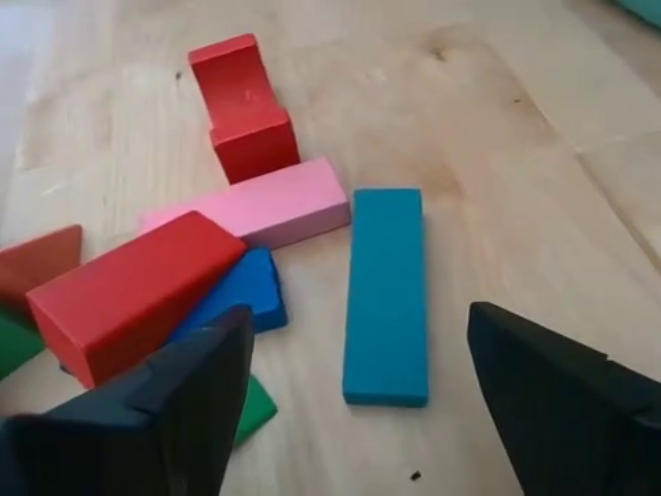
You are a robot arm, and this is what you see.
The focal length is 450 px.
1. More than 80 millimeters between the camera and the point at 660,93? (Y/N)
Y.
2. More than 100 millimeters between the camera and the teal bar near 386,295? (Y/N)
Y.
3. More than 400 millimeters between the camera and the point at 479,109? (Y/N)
N.
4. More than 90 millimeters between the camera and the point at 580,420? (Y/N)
N.
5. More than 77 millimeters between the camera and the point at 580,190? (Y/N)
Y.
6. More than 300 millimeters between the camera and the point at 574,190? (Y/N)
N.
